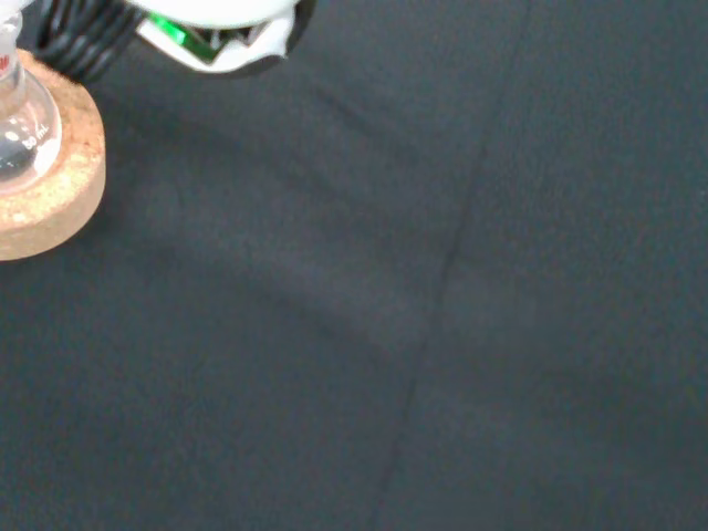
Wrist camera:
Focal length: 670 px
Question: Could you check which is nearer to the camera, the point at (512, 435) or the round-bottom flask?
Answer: The round-bottom flask.

